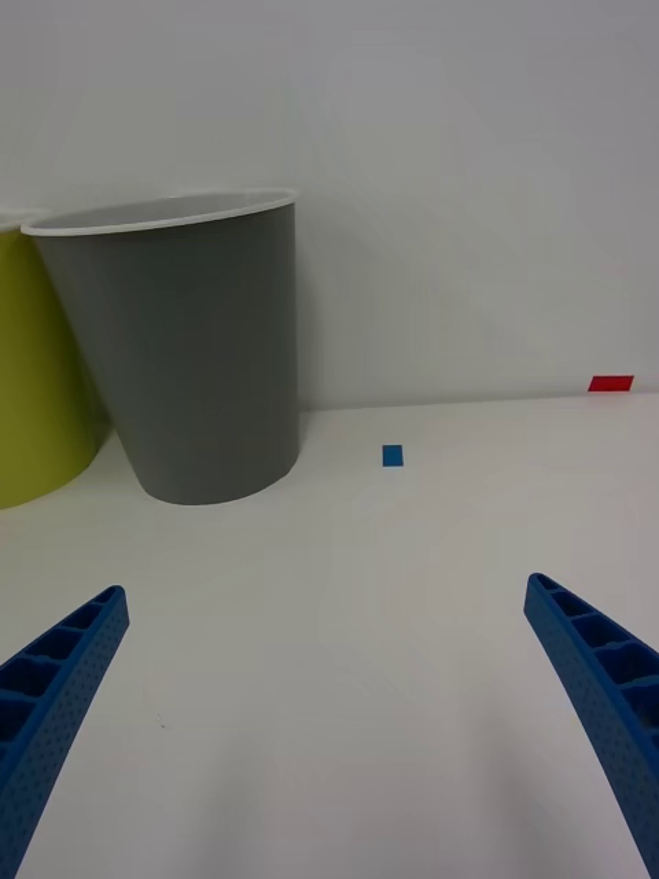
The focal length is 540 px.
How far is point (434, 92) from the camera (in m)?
0.452
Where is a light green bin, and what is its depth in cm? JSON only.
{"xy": [35, 371], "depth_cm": 45.6}
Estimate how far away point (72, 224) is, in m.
0.451
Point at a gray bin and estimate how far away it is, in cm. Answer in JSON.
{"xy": [199, 357], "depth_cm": 38.7}
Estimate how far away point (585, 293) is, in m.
0.532
